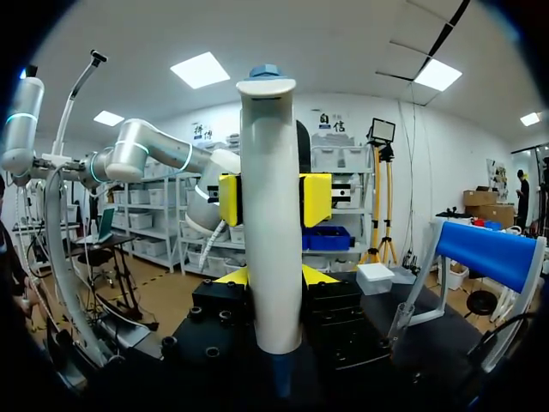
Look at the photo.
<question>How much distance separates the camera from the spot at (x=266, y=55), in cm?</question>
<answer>roughly 153.3 cm</answer>
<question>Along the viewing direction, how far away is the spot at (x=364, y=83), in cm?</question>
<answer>roughly 189.7 cm</answer>
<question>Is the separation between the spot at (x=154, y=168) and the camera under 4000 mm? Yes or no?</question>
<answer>yes</answer>
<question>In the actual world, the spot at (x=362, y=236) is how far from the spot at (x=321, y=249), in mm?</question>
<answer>roughly 768 mm</answer>
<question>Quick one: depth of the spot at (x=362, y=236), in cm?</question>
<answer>roughly 213.5 cm</answer>
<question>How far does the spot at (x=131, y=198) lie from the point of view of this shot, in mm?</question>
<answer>roughly 2390 mm</answer>
